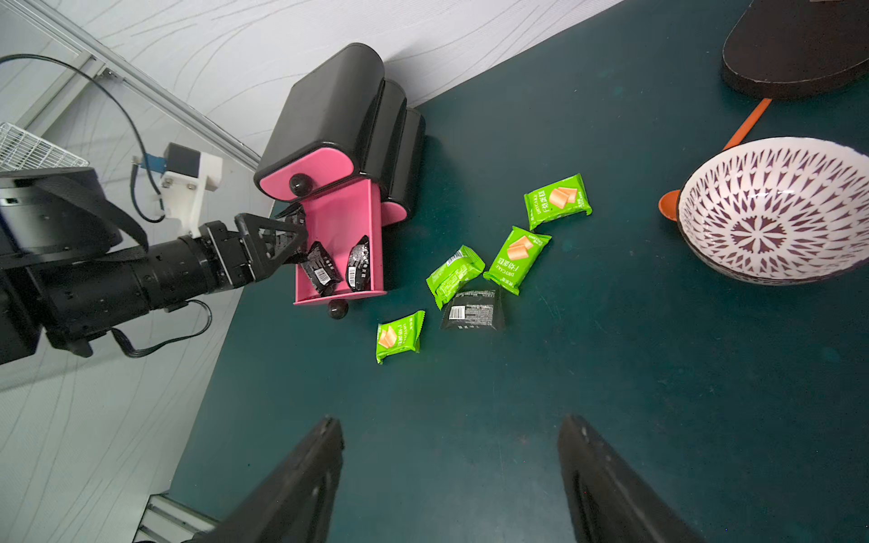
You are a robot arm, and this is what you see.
the patterned white bowl seen at (774, 204) depth from viewpoint: 0.259 m
the black packet seen at (472, 310) size along longest axis: 0.077 m
the black packet seen at (472, 310) camera distance: 0.369 m
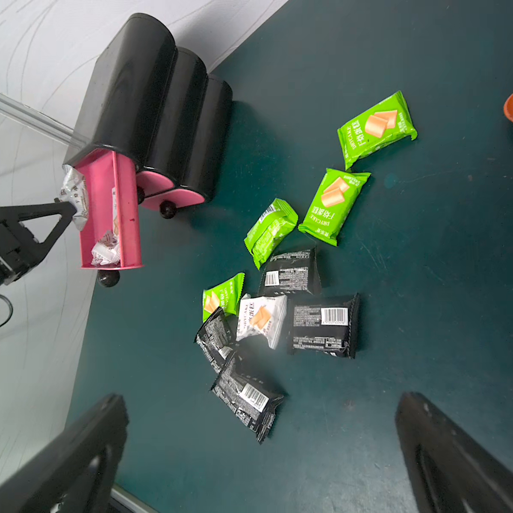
the black packet seen at (325, 317) depth from viewpoint: 0.281 m
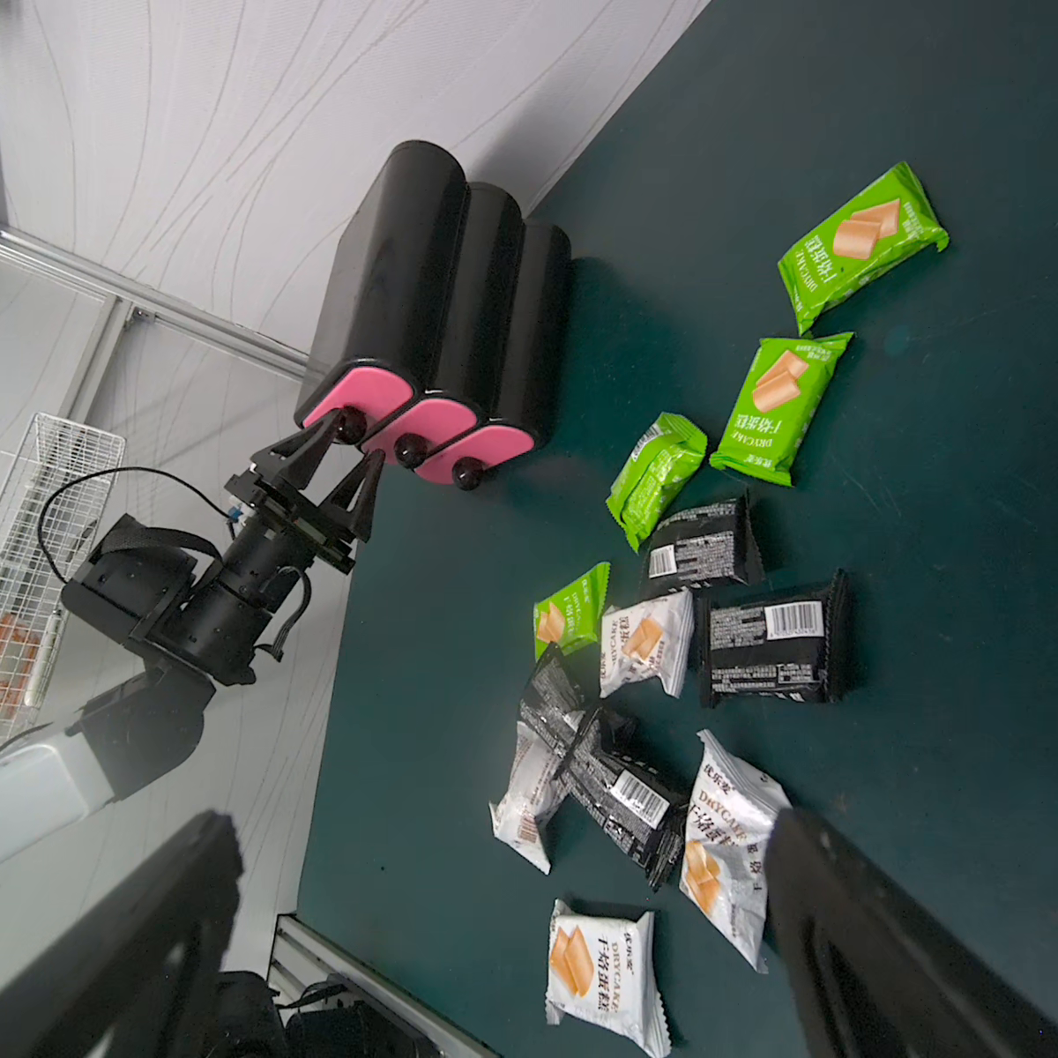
the black packet seen at (698, 553) depth from viewpoint: 0.326 m
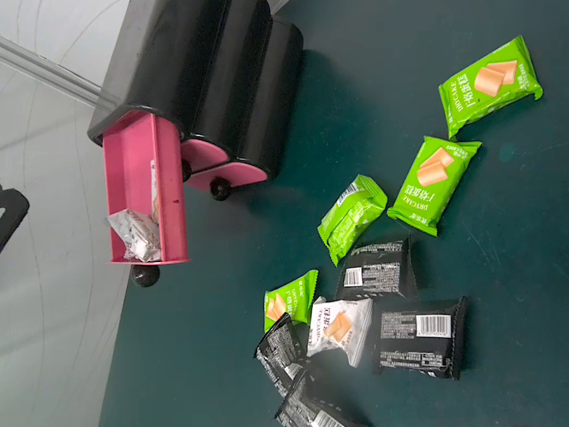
the black packet seen at (418, 328) depth from viewpoint: 0.282 m
